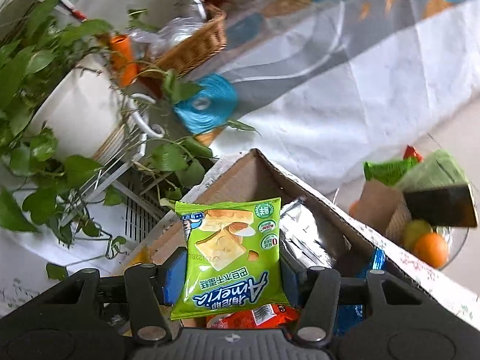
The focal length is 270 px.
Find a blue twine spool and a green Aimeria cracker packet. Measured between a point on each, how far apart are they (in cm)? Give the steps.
Blue twine spool: pixel (208, 110), depth ≈ 42.1 cm
Green Aimeria cracker packet: pixel (232, 274), depth ≈ 12.5 cm
Difference in the image plane ≈ 17.4 cm
Depth difference = 42.1 − 12.5 = 29.6 cm
Total distance = √(difference in the image plane² + depth difference²) = √(17.4² + 29.6²) = 34.3 cm
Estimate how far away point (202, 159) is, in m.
0.438
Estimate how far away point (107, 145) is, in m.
0.382
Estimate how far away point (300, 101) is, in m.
0.440
